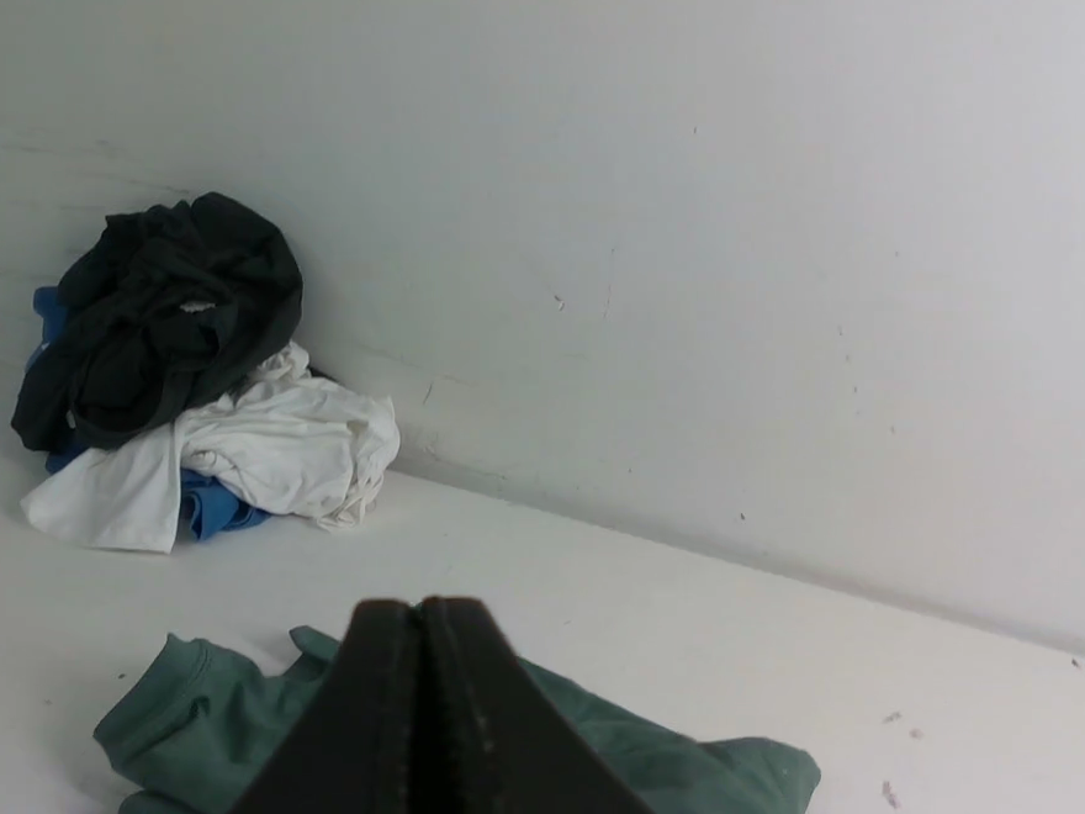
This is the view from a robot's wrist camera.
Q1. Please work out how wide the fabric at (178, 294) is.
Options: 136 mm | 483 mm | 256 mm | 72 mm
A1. 256 mm

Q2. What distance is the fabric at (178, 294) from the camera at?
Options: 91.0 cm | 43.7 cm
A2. 91.0 cm

